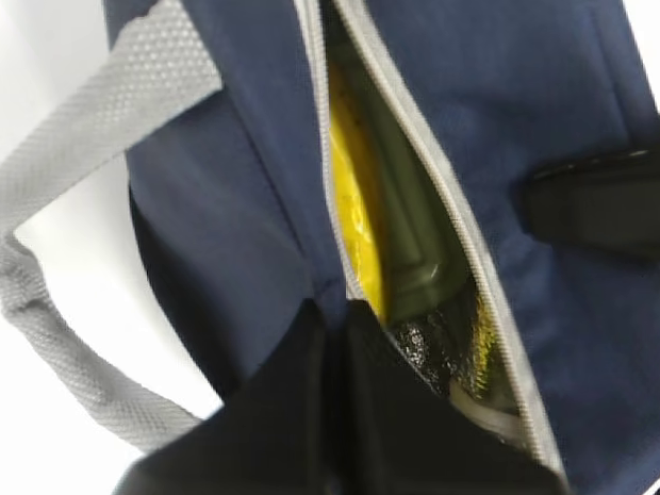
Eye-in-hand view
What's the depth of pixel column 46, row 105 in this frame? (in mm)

~281 mm.

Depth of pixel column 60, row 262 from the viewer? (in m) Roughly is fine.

~0.28 m.

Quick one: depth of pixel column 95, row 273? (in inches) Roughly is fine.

~11 in.

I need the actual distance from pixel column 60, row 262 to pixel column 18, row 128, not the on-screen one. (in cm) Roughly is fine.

~7 cm.

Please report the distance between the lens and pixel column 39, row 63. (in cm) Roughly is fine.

~28 cm.

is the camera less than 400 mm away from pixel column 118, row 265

Yes.

